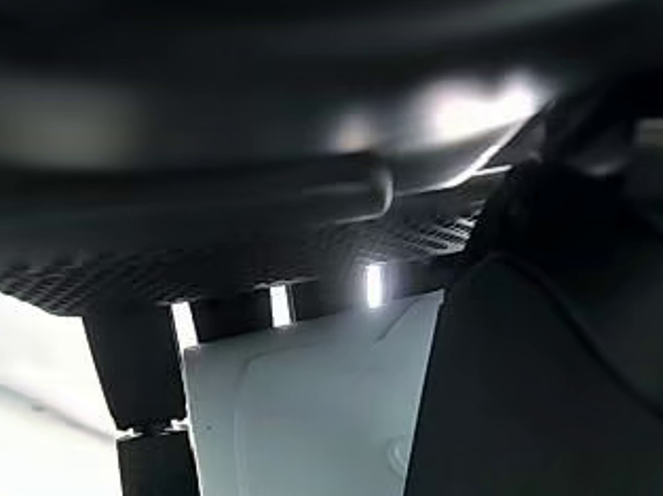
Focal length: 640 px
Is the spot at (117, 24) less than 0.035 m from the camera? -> No.
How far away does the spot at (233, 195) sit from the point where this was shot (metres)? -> It's roughly 0.061 m from the lens.
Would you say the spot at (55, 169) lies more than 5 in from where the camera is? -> No.
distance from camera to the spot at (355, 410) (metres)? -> I'd say 0.106 m.
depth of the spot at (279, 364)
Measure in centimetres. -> Depth: 11.0 cm.
